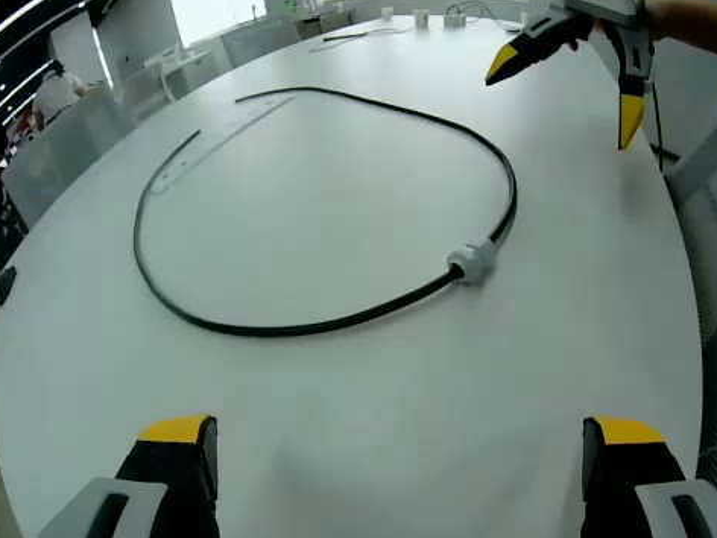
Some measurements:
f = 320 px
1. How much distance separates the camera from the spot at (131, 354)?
Close to 207 millimeters.
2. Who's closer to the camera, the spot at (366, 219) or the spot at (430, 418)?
Should be the spot at (430, 418).
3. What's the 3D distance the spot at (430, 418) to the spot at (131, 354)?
My estimate is 231 millimeters.
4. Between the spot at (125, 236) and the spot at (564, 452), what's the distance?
Somewhere around 468 millimeters.
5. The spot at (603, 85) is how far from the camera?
The spot at (603, 85) sits about 443 millimeters away.
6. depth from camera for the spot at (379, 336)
185 millimeters or so.
